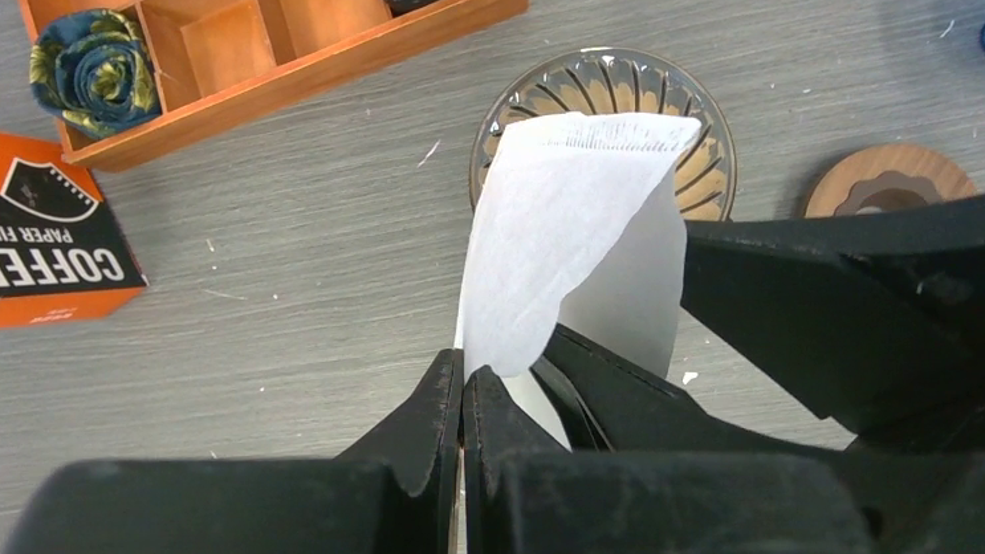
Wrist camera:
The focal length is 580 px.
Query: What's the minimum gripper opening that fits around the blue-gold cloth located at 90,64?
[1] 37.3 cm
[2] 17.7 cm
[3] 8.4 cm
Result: 3
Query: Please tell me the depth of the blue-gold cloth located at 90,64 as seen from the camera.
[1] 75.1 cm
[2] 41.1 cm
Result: 2
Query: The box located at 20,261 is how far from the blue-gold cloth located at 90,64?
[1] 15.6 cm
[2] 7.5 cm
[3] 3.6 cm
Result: 1
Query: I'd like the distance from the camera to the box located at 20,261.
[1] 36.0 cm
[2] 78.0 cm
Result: 1
